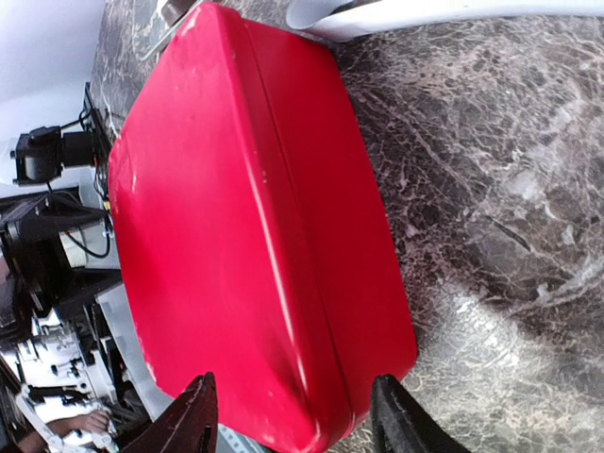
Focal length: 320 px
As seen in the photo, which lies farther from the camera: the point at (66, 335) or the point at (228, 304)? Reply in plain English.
Between the point at (66, 335) and the point at (228, 304), the one lying at greater depth is the point at (66, 335).

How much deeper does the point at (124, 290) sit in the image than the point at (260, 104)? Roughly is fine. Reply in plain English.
The extra depth of the point at (124, 290) over the point at (260, 104) is 15 in.

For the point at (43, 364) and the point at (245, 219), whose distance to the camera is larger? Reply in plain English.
In terms of distance to the camera, between the point at (43, 364) and the point at (245, 219) the larger belongs to the point at (43, 364).

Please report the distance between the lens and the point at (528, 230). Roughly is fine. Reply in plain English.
The distance between the camera and the point at (528, 230) comes out to 4 in.

